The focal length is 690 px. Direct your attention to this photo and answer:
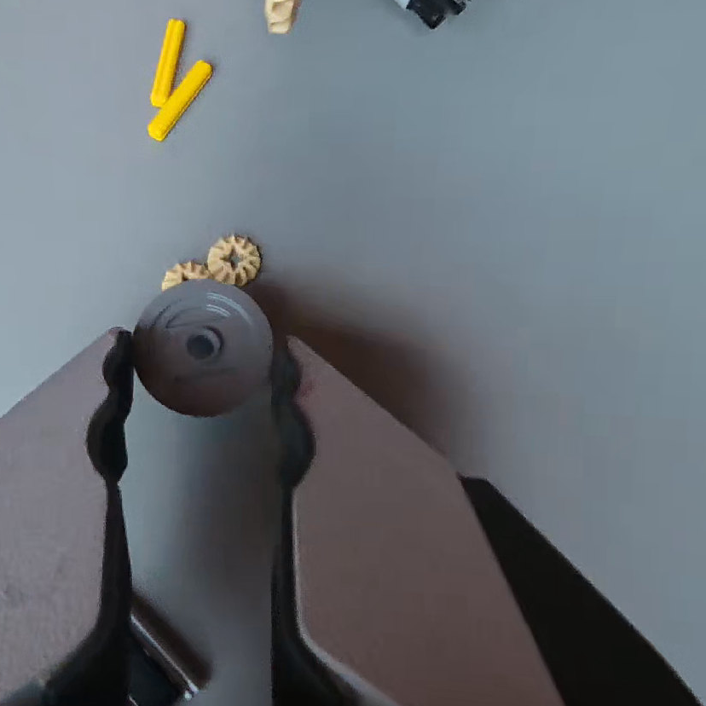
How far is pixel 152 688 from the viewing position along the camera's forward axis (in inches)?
5.28

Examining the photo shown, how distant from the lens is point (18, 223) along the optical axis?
0.160 meters

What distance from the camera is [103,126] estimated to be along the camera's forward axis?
0.559ft

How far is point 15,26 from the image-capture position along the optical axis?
0.566ft
